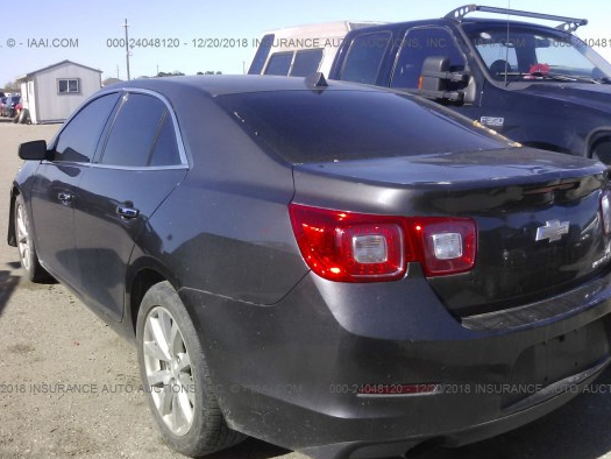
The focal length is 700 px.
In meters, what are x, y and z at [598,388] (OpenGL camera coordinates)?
(1.58, -0.85, -3.71)

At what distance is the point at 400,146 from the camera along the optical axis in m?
3.19

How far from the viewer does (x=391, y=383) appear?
2.36 metres

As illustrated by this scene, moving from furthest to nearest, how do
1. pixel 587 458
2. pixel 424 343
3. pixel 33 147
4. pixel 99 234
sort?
pixel 33 147 > pixel 99 234 > pixel 587 458 > pixel 424 343

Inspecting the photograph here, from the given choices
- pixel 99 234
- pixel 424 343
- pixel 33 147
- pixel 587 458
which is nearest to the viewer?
pixel 424 343

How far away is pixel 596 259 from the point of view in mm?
2988

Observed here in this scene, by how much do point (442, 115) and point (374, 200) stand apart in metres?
1.57

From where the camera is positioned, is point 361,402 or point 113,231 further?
point 113,231

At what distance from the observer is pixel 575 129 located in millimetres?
4623

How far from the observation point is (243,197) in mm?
2723

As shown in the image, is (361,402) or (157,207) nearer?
(361,402)

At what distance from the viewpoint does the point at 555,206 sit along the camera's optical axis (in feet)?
8.94

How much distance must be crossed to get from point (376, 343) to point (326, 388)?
0.80 feet

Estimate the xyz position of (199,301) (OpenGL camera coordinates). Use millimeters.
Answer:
(-420, -284, -2781)

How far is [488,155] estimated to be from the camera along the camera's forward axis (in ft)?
10.2

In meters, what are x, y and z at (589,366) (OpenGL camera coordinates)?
(1.19, -0.57, -2.90)

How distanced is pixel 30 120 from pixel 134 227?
140 feet

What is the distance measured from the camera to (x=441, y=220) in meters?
2.42

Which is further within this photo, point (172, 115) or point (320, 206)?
point (172, 115)

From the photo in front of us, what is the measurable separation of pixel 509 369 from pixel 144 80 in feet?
8.40

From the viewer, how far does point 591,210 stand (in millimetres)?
2932

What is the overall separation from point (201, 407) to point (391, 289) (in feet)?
3.29

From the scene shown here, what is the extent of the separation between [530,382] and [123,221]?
1.99m
